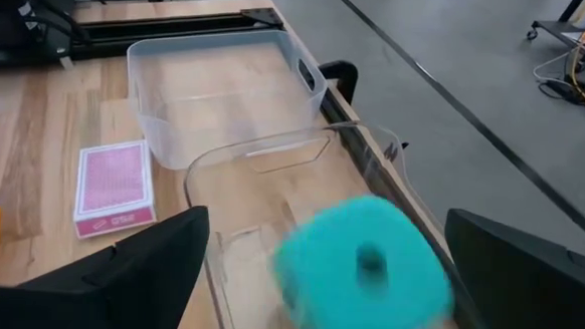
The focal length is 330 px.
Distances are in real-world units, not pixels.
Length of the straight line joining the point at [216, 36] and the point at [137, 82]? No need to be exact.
147 millimeters or so.
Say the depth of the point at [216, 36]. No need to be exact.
Roughly 522 millimeters.
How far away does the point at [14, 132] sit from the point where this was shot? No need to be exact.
It's about 373 millimeters away.
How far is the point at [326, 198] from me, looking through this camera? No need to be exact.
Around 351 millimeters.
